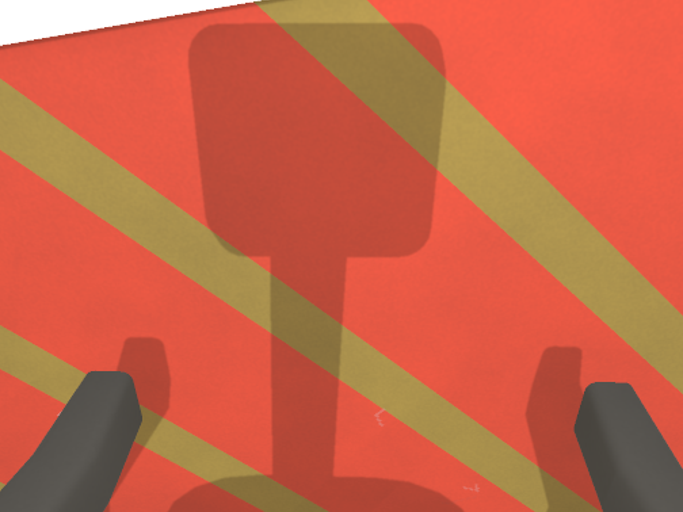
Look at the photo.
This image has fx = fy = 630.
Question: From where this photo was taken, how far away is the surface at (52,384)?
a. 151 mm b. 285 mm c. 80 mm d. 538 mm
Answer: a

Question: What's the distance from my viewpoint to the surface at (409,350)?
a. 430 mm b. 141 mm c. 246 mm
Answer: b

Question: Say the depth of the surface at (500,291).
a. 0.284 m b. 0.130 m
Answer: b

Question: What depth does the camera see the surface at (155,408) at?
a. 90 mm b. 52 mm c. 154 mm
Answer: c

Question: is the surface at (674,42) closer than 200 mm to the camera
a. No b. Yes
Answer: b

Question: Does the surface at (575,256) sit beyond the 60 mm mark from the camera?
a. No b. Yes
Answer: b

